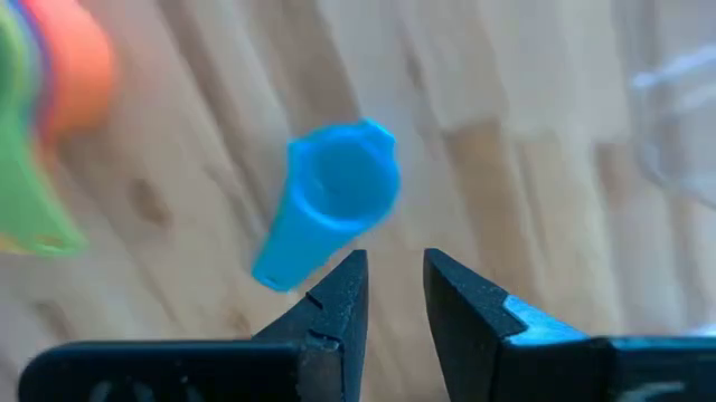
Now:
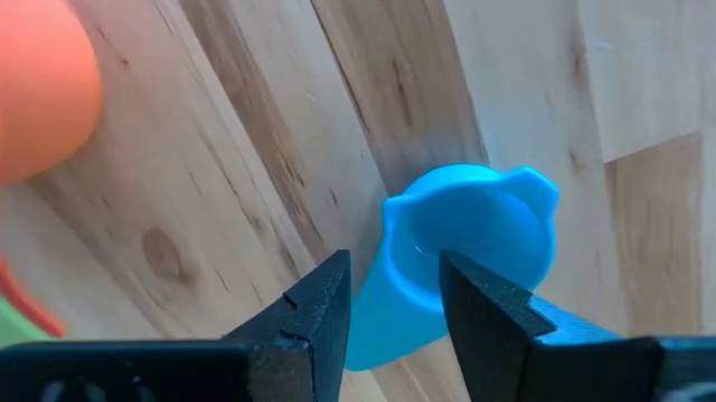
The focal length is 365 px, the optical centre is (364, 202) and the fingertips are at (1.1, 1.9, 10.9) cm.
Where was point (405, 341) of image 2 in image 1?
[311, 255]
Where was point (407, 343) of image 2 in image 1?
[313, 257]
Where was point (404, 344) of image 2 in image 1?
[311, 258]
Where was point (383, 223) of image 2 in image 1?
[291, 163]
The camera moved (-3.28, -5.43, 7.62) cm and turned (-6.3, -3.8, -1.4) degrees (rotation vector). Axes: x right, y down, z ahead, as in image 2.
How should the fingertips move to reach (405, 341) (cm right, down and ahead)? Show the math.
In image 1: (311, 255)
Lens distortion: small
Corrected for the turn = (311, 255) rotated by (6.3, 3.8, 1.4) degrees = (335, 213)
Disparity in y = 213 - 341 = -128 px
Pixels from centre = 213 - 202 = 11 px
Depth = (focal length * move down - pixels from centre * move ahead) / disparity = (365 * (-5.43) - 11 * 7.62) / (-128) = (-1981.95 - 83.82) / (-128) = -2065.77 / (-128) = 16.1 cm
Right of the camera = (x - centre x) * depth / focal length = (405 - 364) * 16.1 / 365 = 1.8 cm
Down from the camera = (y - centre y) * depth / focal length = (341 - 202) * 16.1 / 365 = 6.1 cm
From the fingertips = (right, down, depth) - fingertips = (1.8, 6.1, 16.1) - (1.1, 1.9, 10.9) = (0.7, 4.2, 5.2) cm
Between the fingers? no
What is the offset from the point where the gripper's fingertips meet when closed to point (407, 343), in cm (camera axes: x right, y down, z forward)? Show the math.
In image 1: (313, 257)
Lens distortion: small
Corrected for the turn = (313, 257) rotated by (6.3, 3.8, 1.4) degrees = (337, 215)
Disparity in y = 215 - 343 = -128 px
Pixels from centre = 215 - 202 = 13 px
Depth = (focal length * move down - pixels from centre * move ahead) / disparity = (365 * (-5.43) - 13 * 7.62) / (-128) = (-1981.95 - 99.06) / (-128) = -2081.01 / (-128) = 16.3 cm
Right of the camera = (x - centre x) * depth / focal length = (407 - 364) * 16.3 / 365 = 1.9 cm
Down from the camera = (y - centre y) * depth / focal length = (343 - 202) * 16.3 / 365 = 6.3 cm
From the fingertips = (right, down, depth) - fingertips = (1.9, 6.3, 16.3) - (1.1, 1.9, 10.9) = (0.8, 4.4, 5.4) cm
Between the fingers? no
